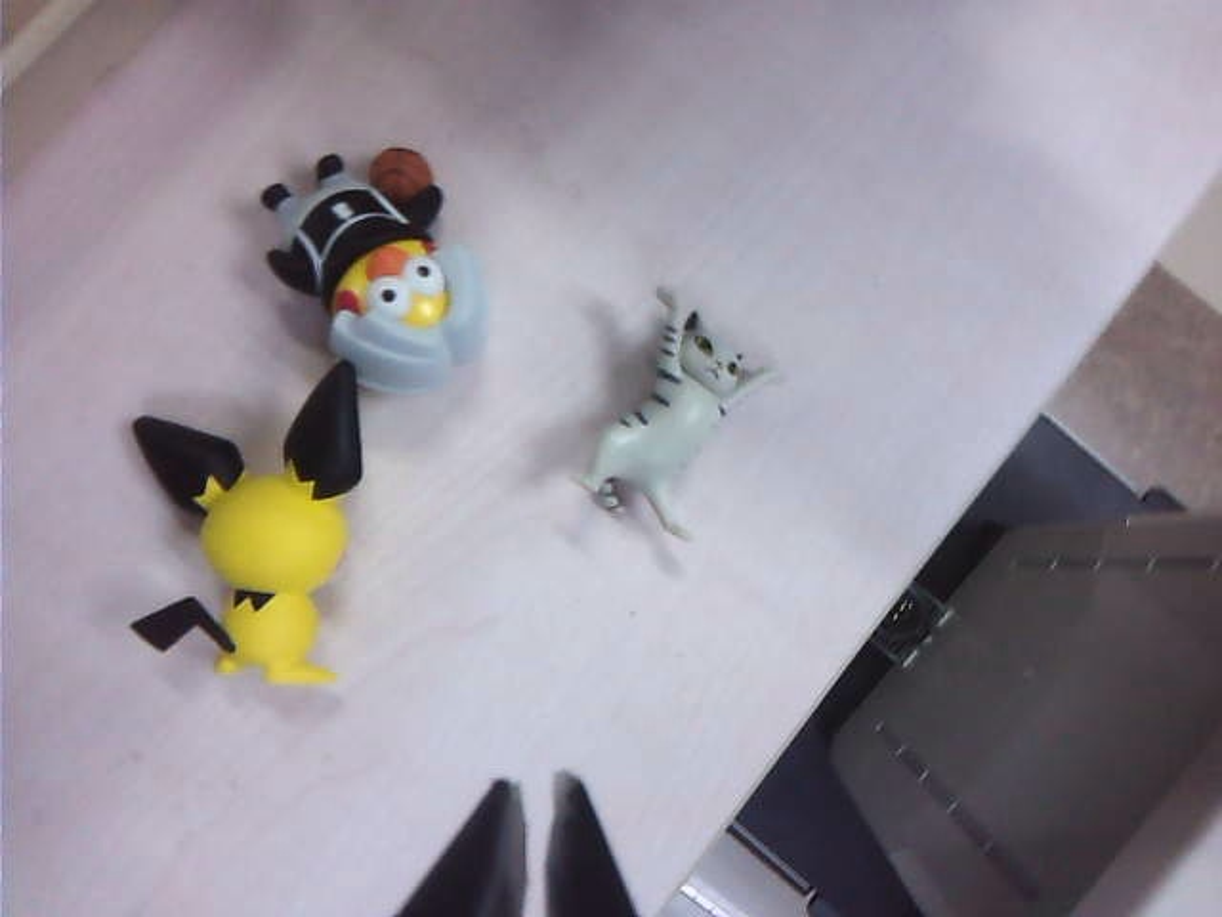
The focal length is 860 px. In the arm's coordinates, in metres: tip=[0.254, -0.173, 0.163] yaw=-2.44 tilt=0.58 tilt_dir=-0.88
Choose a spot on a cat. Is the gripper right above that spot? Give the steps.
Cat: pixel (652, 444)
Going straight down, the gripper lands at: (585, 640)
Gap right in the picture ≈ 0.015 m
Gap up in the picture ≈ 0.052 m
Picture right, in the arm's axes = (cos(yaw), sin(yaw)) = (cos(-2.44), sin(-2.44)) = (-0.764, -0.645)
Picture up, in the arm's axes = (-sin(yaw), cos(yaw)) = (0.645, -0.764)
Move = gap right × picture right + gap up × picture up = 0.015 × (-0.764, -0.645) + 0.052 × (0.645, -0.764) = (0.022, -0.049) m
Target = tip + move = (0.254, -0.173) + (0.022, -0.049) = (0.276, -0.222) m
Length of the move = √(0.022² + (-0.049)²) = 0.054 m
Lined up (within 0.02 m)? 0.054 ≥ 0.02, so no
